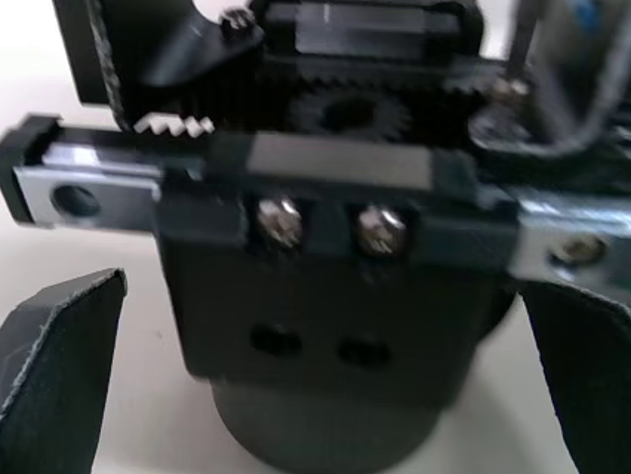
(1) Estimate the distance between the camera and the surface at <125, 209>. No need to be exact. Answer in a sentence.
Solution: The surface at <125, 209> sits about 7 cm away.
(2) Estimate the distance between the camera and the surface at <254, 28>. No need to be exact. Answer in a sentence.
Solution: The surface at <254, 28> sits about 9 cm away.
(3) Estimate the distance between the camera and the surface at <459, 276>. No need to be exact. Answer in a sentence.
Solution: The surface at <459, 276> sits about 6 cm away.
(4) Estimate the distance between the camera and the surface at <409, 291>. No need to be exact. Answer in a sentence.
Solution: The surface at <409, 291> sits about 7 cm away.
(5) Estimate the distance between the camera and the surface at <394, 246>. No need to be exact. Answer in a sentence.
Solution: The surface at <394, 246> sits about 6 cm away.
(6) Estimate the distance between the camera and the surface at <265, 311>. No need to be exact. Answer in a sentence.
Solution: The surface at <265, 311> sits about 7 cm away.
